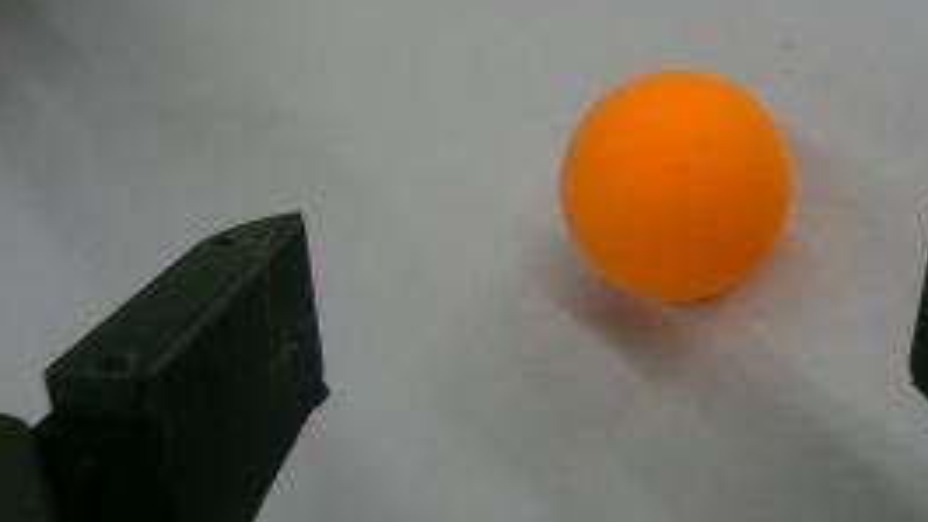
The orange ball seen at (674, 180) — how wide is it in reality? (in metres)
Approximately 0.038 metres.

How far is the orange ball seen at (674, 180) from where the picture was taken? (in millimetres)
Approximately 121 millimetres.

